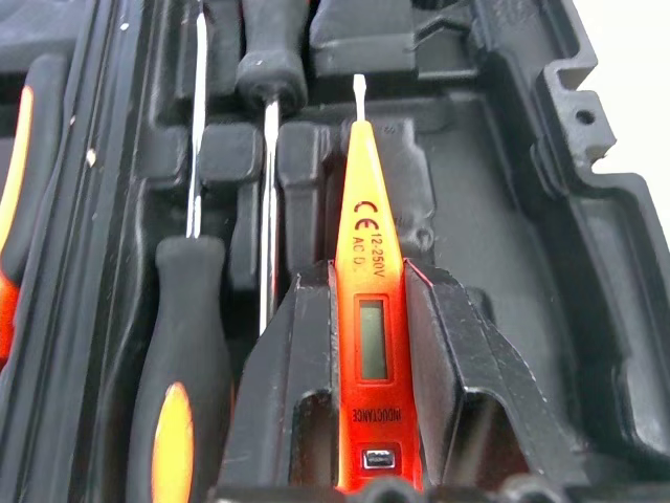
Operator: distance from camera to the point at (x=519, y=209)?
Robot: Estimated at 0.131 metres.
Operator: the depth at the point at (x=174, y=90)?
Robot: It's roughly 0.141 metres from the lens.
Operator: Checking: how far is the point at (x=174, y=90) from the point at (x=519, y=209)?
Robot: ~0.122 metres
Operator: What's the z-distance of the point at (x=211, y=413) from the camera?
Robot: That's 0.100 metres.
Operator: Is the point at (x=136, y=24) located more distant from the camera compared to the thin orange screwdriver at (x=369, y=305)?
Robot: yes
